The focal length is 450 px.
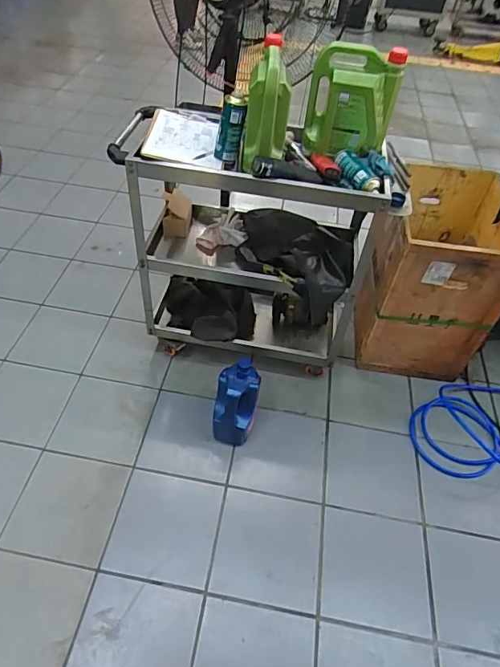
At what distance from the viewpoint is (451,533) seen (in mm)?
1485

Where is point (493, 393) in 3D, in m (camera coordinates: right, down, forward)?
(0.990, 0.244, 1.882)

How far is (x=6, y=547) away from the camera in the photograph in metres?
1.305

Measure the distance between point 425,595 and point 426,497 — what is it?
30.4 centimetres

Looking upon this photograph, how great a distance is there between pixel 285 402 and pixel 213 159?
907 mm

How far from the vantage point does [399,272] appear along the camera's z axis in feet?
4.748

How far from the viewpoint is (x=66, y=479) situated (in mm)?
1468

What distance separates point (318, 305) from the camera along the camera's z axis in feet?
4.803

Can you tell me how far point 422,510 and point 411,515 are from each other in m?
0.051

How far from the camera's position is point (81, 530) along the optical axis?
137.2 cm

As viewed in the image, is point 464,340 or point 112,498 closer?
point 112,498

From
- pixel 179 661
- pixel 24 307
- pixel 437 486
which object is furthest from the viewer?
pixel 24 307

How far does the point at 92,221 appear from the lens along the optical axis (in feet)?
7.891

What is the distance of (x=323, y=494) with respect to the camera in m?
1.509

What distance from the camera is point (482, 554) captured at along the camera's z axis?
4.764ft

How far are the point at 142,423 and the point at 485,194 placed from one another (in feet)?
5.125

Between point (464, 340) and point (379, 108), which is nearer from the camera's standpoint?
point (379, 108)

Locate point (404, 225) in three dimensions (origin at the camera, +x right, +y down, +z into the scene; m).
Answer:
(0.481, -0.340, 1.432)

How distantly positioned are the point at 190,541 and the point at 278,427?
0.481m

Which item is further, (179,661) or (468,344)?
(468,344)

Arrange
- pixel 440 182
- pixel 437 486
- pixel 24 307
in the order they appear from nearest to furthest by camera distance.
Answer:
pixel 437 486, pixel 440 182, pixel 24 307

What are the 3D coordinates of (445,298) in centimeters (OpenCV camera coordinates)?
(65.7, -12.0, 155.2)

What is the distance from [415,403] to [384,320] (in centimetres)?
37.5
